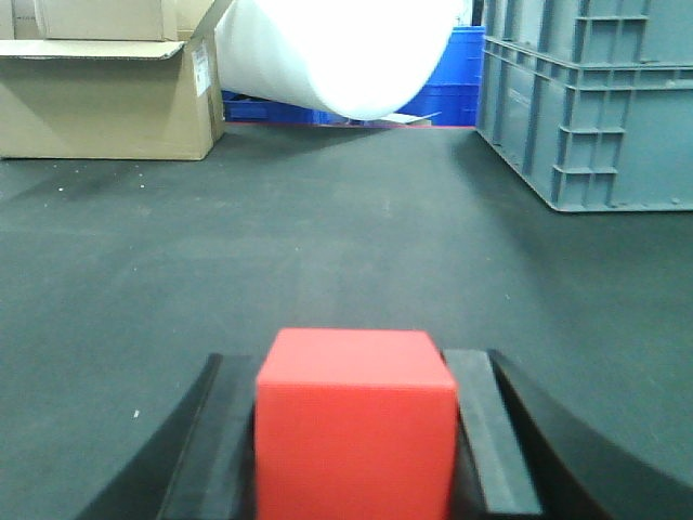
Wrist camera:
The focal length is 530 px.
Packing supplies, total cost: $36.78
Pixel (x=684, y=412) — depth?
Somewhere near 47.3cm.
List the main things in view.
Red block, gripper fingers, cardboard boxes, white roll, plastic crates
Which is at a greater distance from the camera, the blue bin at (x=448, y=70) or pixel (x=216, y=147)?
That would be the blue bin at (x=448, y=70).
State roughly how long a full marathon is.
A full marathon is about 42.2 kilometres long.
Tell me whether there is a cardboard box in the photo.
Yes, there is.
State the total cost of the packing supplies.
$36.78
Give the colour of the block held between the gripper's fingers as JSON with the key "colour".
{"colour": "red"}
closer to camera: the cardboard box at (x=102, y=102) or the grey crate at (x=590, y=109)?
The grey crate is nearer.
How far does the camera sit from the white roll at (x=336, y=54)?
Looks like 116.2cm.
